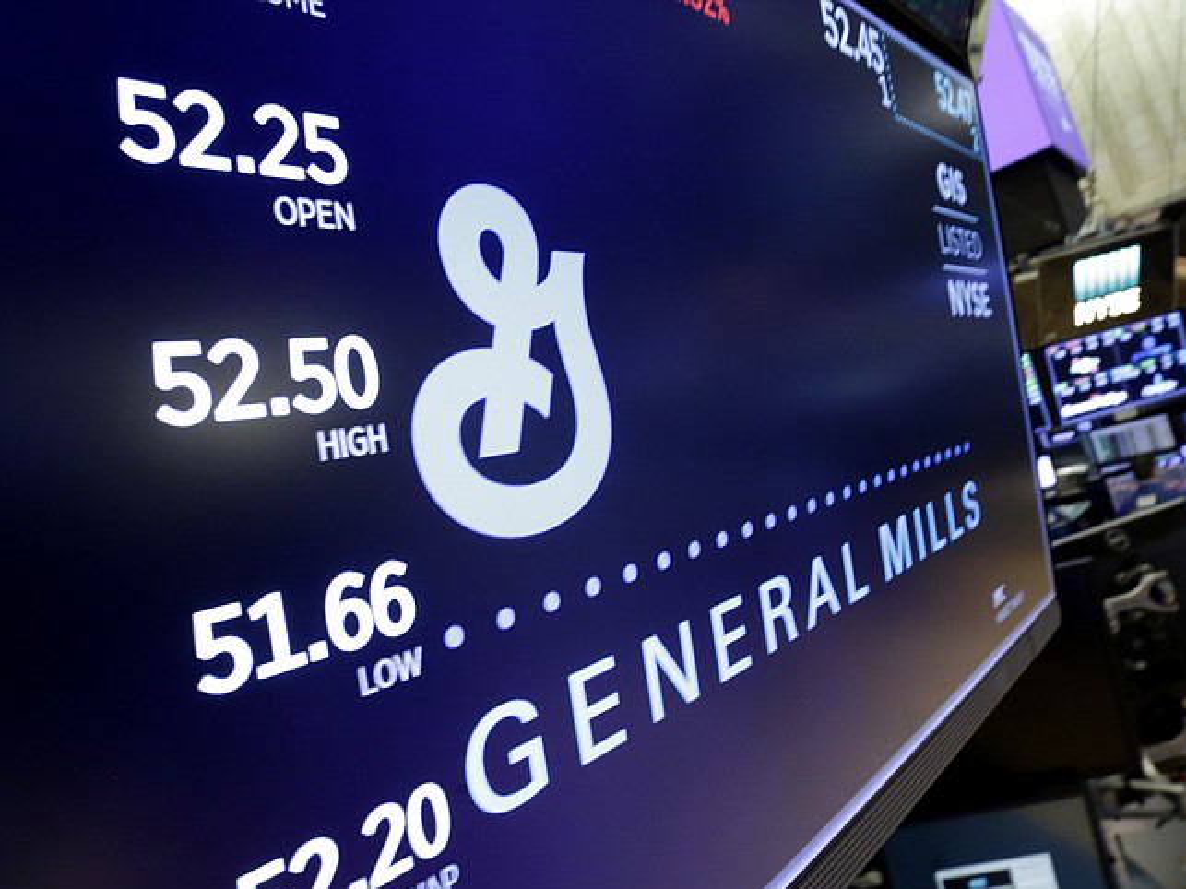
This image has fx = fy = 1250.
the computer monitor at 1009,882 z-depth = 231 cm
